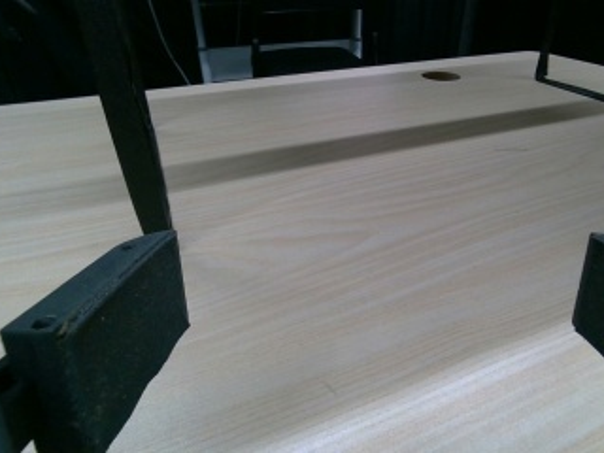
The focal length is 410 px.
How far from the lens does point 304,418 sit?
139 millimetres

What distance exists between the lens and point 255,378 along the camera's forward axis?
15.4cm

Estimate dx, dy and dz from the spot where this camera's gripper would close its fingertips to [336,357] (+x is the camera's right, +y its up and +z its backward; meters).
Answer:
(-0.007, -0.043, -0.047)

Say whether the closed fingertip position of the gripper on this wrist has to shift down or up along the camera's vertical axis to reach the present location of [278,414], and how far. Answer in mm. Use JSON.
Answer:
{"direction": "down", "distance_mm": 57}

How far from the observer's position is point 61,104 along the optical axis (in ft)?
1.472

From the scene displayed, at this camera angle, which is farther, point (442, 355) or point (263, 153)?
point (263, 153)

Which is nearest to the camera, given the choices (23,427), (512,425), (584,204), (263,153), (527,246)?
(23,427)

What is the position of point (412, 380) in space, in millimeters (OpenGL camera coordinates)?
(41, -57, -148)

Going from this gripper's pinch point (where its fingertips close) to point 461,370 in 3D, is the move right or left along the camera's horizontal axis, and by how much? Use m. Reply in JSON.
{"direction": "right", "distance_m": 0.040}

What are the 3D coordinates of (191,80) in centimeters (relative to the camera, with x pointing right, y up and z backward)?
(-54.2, 72.7, -209.1)

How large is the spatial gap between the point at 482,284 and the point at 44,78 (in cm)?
205.3

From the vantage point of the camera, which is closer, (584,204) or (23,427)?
(23,427)

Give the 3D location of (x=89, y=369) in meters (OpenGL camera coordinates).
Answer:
(-0.034, -0.023, -0.070)

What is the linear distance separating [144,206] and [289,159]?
0.138m

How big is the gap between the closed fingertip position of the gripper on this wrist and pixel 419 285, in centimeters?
8.8

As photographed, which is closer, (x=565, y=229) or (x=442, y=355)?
(x=442, y=355)

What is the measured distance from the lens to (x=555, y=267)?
19.4 centimetres

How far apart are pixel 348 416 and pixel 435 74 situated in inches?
19.27

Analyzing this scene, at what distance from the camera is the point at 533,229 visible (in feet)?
0.728

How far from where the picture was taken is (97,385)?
7.1 centimetres

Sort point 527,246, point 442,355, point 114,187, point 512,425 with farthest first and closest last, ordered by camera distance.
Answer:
point 114,187 > point 527,246 > point 442,355 > point 512,425

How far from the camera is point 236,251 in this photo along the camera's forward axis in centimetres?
22.0

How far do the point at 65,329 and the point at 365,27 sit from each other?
86.14 inches

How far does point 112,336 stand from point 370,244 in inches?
6.29

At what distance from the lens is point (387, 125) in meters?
0.367

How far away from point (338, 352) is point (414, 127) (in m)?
0.259

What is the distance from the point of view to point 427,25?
2.336m
